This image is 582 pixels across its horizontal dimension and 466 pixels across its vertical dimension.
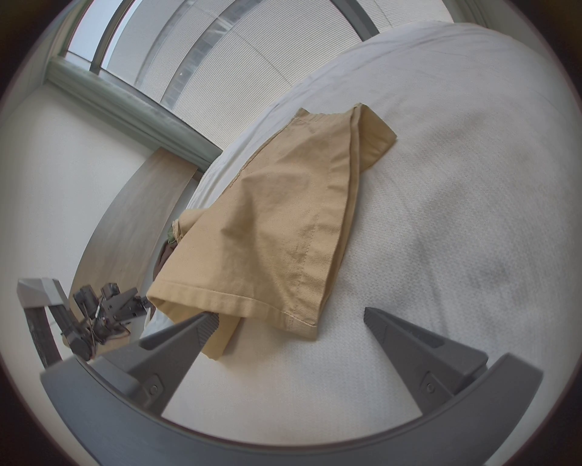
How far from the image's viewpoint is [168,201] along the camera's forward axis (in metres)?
0.923

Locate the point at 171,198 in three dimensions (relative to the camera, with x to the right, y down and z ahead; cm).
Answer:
(-85.1, -24.6, 94.4)

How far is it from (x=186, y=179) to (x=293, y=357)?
4.580 ft

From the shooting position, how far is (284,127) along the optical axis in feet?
1.008

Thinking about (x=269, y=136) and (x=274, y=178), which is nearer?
(x=274, y=178)

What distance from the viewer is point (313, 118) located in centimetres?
24.3

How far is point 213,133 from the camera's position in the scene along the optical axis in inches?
41.84

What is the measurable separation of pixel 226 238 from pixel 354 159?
0.115 metres

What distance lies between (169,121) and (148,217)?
724 millimetres

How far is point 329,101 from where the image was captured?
0.240m

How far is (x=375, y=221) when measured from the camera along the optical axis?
99mm

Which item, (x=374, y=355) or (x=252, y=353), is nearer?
(x=374, y=355)

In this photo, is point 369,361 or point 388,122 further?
point 388,122

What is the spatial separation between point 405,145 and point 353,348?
15.1 centimetres

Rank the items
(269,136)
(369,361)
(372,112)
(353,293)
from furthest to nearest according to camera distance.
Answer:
(269,136)
(372,112)
(353,293)
(369,361)

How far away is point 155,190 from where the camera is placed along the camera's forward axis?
2.848 ft

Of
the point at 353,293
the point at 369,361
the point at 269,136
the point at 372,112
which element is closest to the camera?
the point at 369,361

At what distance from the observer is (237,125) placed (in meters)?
1.014

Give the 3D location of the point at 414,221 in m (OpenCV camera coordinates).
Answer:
(0.075, -0.007, 0.080)

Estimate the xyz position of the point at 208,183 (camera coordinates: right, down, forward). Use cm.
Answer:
(-39.1, -23.6, 67.8)

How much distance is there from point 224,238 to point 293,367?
109 mm

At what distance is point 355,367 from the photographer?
0.068 meters
